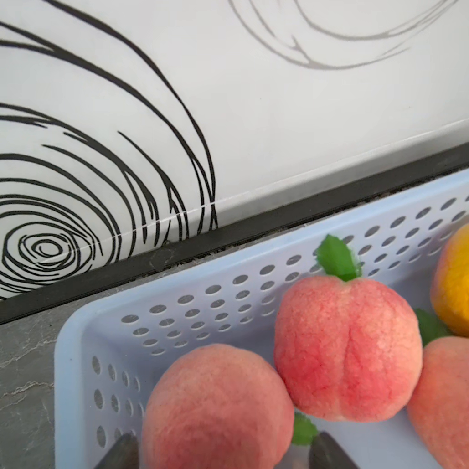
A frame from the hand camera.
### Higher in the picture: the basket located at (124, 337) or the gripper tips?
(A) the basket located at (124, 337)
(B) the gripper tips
A

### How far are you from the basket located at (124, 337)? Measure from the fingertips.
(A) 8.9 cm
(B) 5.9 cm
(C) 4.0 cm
A

